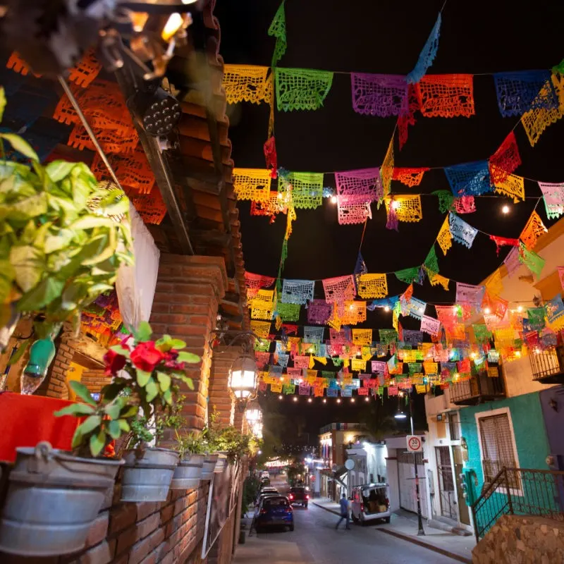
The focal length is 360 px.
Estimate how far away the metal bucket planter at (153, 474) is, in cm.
158.0
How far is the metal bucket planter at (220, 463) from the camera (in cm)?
388.5
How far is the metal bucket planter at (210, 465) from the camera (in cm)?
298.6
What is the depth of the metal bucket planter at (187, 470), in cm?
227.7
